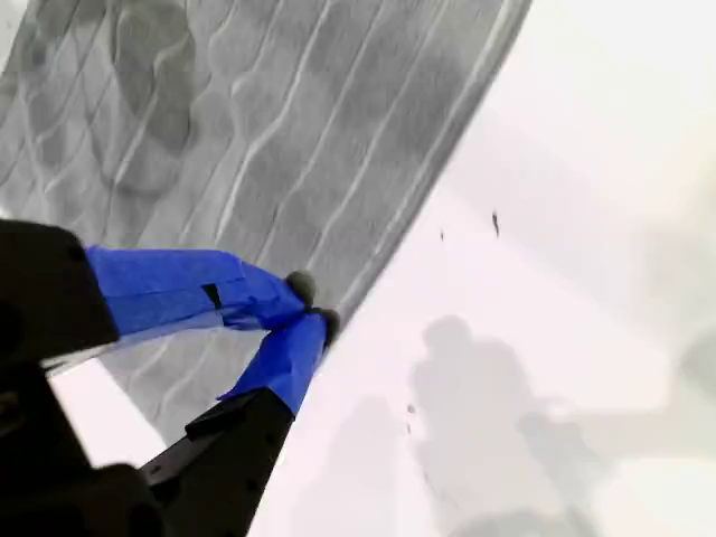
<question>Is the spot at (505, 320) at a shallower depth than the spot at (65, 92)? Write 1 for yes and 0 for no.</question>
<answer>1</answer>
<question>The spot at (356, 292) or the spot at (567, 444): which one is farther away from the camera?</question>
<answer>the spot at (356, 292)</answer>
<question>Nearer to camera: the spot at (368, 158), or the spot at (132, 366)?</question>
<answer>the spot at (368, 158)</answer>
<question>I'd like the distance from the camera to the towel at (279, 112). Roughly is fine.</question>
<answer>0.24 meters</answer>
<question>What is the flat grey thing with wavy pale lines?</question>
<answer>A cloth or towel</answer>
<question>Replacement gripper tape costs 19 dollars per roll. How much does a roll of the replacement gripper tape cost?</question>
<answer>19 dollars</answer>
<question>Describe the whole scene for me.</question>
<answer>A dark gripper with blue-wrapped fingers reaches in from the lower left to the edge of a grey cloth with light wavy lines. The cloth lies on a white surface that has a few small dark marks. Soft shadows fall across the cloth and the surface.</answer>
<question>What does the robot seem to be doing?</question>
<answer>Gripping the edge of a cloth</answer>
